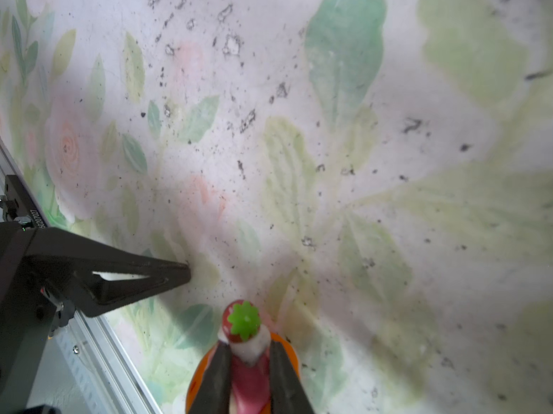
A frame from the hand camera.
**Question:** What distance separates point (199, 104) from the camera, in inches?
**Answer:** 5.4 in.

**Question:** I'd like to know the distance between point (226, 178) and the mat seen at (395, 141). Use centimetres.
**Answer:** 8.1 cm.

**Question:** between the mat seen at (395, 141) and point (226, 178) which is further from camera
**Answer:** Point (226, 178).

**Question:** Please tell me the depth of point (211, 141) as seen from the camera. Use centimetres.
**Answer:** 13.5 cm.

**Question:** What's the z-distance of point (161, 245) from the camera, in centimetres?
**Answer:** 16.2 cm.

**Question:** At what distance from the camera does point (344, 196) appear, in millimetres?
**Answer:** 106 mm.

